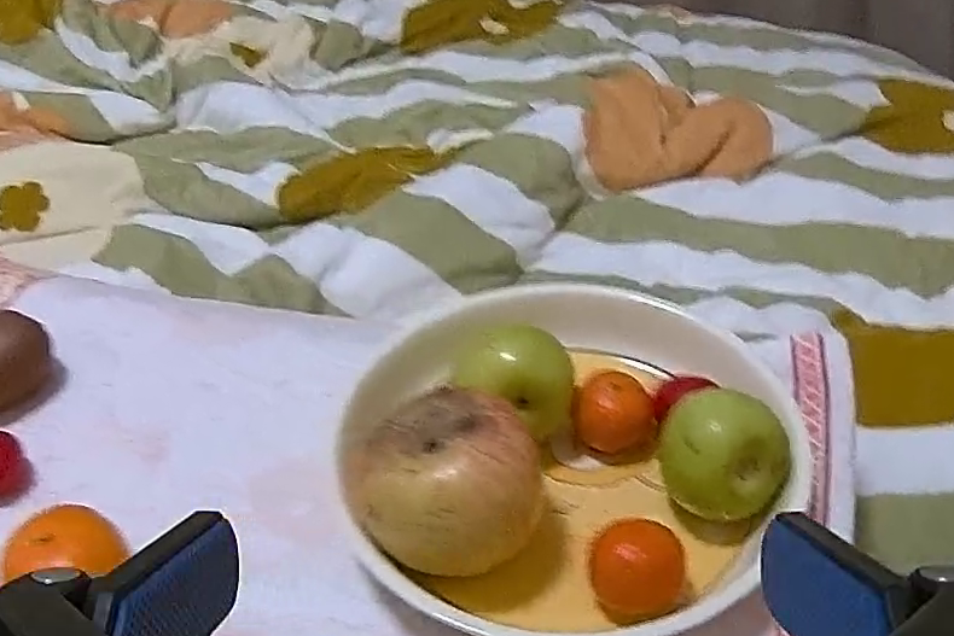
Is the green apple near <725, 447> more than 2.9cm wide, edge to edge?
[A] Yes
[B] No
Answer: [A]
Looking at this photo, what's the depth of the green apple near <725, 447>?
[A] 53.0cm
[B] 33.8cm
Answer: [B]
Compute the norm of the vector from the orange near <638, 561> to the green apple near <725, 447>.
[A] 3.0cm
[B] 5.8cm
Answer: [B]
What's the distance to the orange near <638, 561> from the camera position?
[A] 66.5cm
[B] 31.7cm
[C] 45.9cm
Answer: [B]
